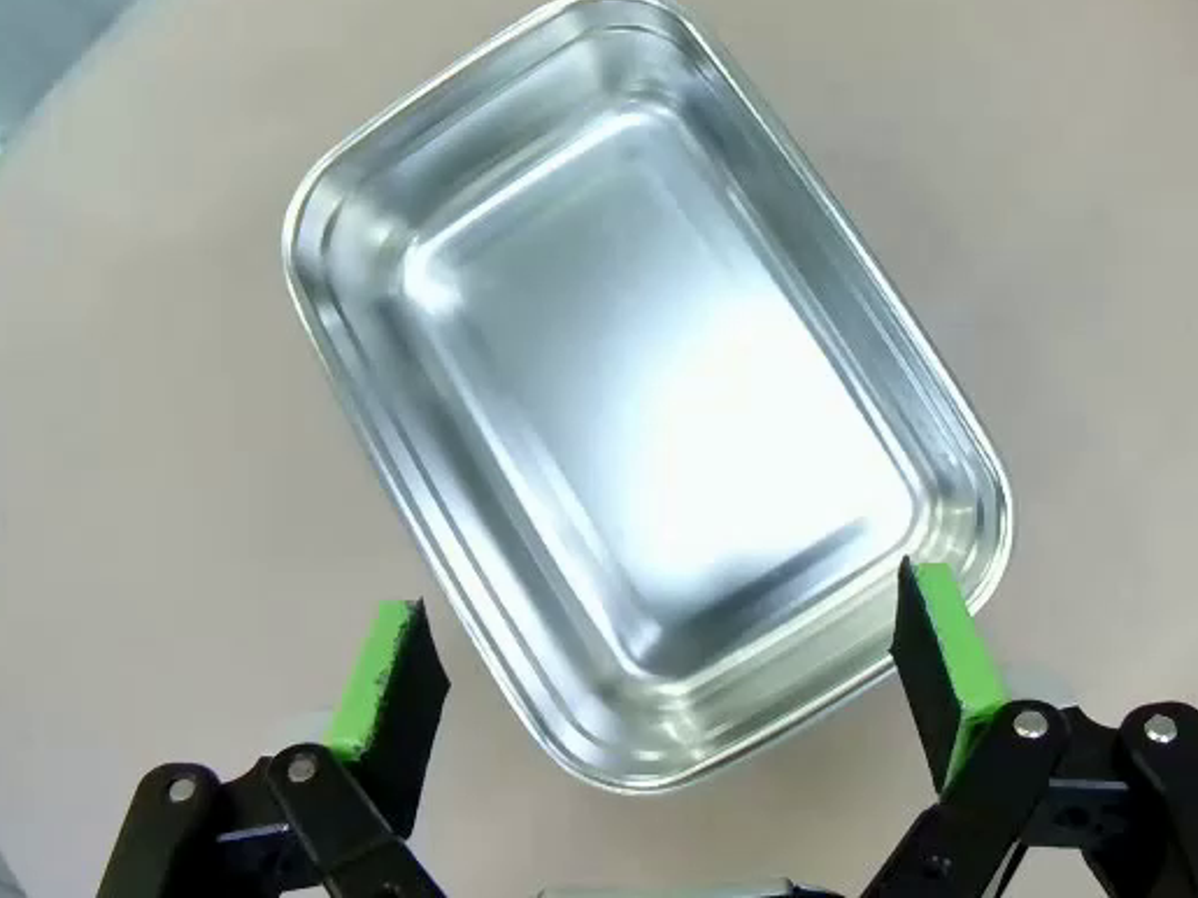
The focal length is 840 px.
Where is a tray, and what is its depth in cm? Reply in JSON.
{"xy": [664, 426], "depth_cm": 24.7}
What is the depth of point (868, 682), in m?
0.175
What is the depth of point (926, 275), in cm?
24.4
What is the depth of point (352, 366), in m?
0.209
